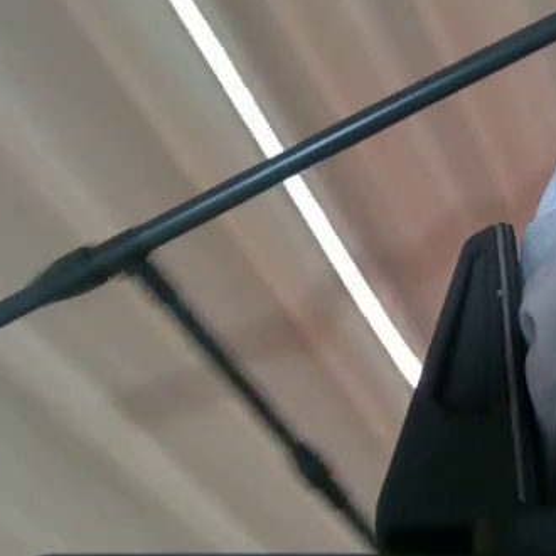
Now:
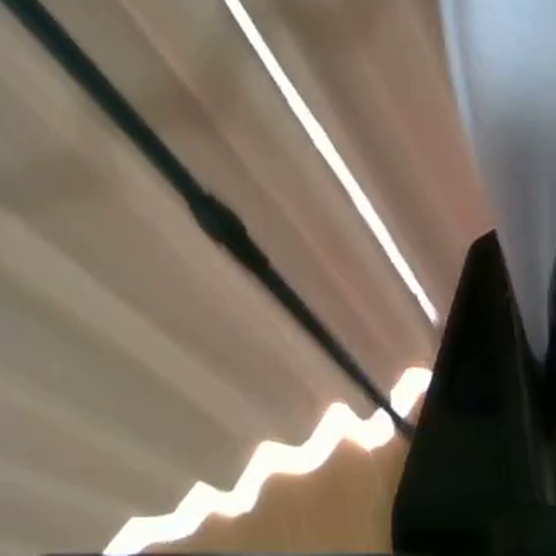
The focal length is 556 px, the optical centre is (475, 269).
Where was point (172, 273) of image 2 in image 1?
[265, 473]
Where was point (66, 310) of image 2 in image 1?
[172, 506]
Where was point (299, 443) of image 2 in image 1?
out of view
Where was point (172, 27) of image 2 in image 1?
[290, 276]
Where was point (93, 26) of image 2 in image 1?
[231, 278]
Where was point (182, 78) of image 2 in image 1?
[293, 311]
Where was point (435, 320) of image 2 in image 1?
hidden
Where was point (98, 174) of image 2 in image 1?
[216, 390]
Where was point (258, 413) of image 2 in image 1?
out of view
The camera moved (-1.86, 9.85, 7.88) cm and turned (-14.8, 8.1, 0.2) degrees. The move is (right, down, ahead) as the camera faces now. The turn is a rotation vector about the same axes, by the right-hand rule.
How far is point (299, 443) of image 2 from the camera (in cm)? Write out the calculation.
Same point in image 1: out of view, so can't triangulate
Estimated depth ≈ 125.0 cm
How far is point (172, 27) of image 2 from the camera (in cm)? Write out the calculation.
Same point in image 1: (290, 276)
Lens distortion: small
Without the rotation = (290, 276) rotated by (14.8, -8.1, -0.2) degrees = (189, 126)
Disparity in y = 126 − 27 = 99 px
Pixels from centre = 126 − 269 = -143 px
Depth = (focal length × move down − pixels from centre × move ahead) / disparity = (556 × 9.85 − (-143) × 7.88) / 99 = (5476.6 − (-1126.84)) / 99 = 6603.44 / 99 = 66.7 cm
